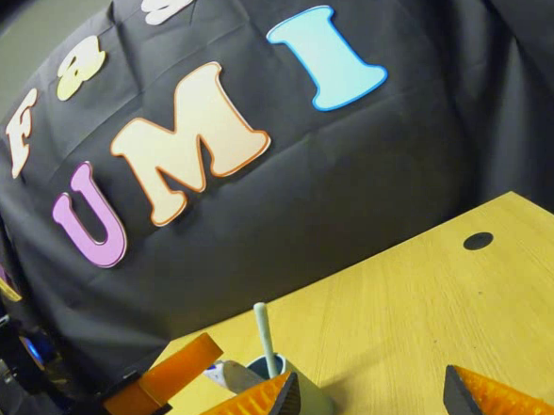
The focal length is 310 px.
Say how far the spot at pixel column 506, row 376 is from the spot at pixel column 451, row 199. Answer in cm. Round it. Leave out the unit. 49
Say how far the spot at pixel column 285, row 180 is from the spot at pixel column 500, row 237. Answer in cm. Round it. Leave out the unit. 46
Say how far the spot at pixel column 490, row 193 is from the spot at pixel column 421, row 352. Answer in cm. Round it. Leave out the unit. 47
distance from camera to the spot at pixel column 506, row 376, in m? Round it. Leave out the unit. 0.17
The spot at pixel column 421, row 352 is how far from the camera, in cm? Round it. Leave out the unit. 27
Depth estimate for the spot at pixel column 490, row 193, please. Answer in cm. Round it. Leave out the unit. 55
